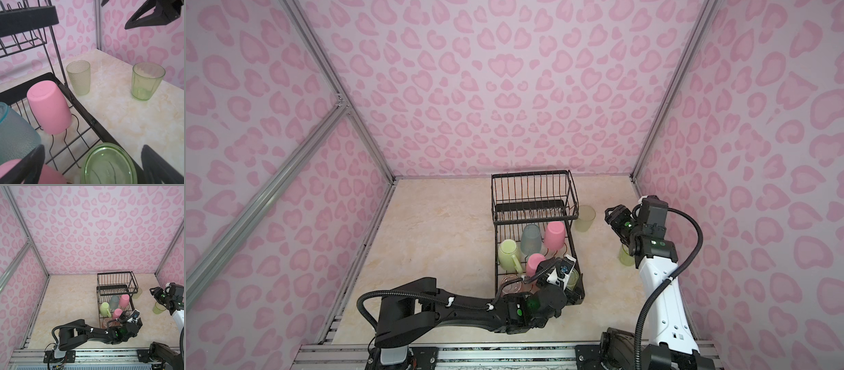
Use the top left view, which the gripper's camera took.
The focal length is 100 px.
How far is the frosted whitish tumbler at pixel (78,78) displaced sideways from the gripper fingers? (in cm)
left by 3
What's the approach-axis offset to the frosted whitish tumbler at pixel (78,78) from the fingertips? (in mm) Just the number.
234
